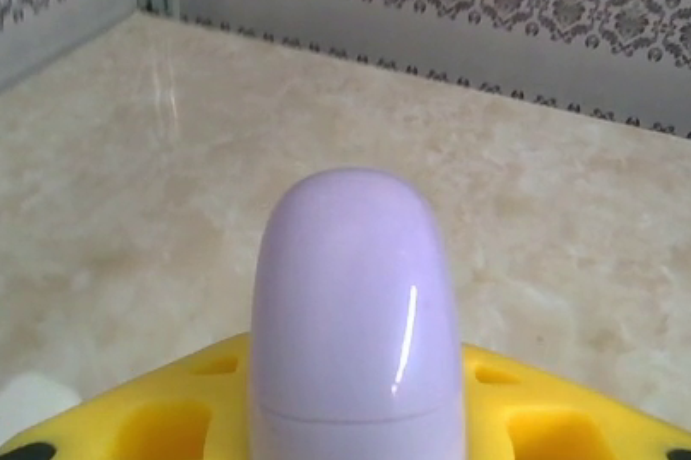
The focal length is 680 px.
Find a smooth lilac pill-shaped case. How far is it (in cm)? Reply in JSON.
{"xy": [354, 347], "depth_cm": 5.6}
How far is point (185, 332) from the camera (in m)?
0.394
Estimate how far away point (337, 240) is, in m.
0.064
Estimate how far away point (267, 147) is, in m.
0.557
